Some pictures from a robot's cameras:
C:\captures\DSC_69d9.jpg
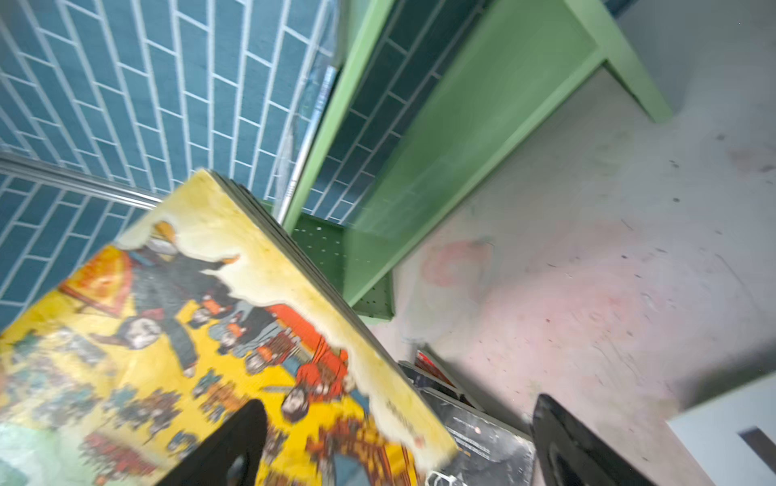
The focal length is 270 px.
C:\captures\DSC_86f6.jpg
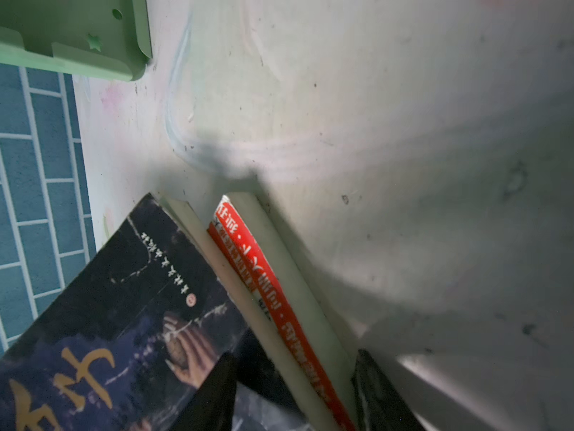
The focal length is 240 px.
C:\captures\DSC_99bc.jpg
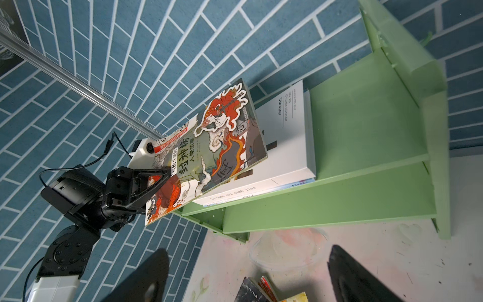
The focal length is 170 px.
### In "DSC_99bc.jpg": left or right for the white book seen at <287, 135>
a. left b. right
b

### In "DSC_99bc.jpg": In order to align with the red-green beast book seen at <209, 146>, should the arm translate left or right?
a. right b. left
b

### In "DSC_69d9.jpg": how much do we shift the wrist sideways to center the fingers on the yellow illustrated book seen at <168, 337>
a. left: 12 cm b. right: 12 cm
a

